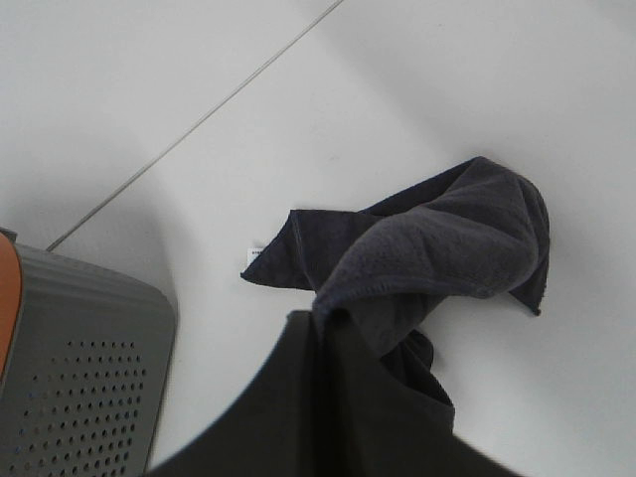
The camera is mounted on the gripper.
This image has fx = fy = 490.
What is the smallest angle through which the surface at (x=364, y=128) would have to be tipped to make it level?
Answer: 0 deg
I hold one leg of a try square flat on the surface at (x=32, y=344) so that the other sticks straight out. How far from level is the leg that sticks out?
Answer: 6 deg
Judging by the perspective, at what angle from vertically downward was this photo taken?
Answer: 25 deg
